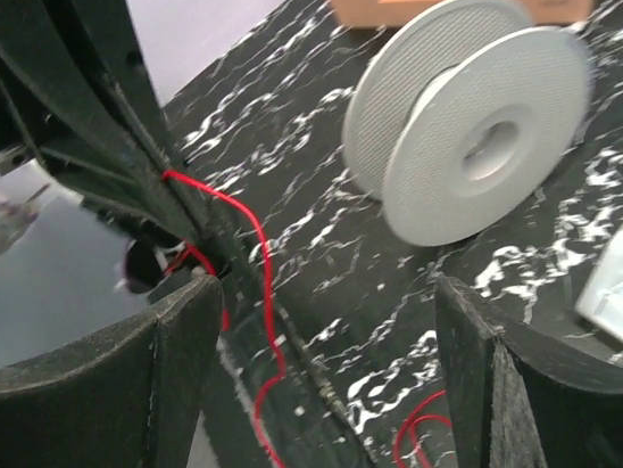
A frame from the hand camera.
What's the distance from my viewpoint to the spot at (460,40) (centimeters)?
Estimated at 36.6 cm.
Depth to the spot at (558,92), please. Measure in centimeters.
It's roughly 36.1 cm from the lens.
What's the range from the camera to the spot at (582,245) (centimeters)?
41.1 cm, roughly.
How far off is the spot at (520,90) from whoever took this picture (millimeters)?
340 mm.
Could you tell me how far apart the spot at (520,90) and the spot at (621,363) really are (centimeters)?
It's about 22.3 cm.
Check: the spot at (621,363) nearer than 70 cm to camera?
Yes
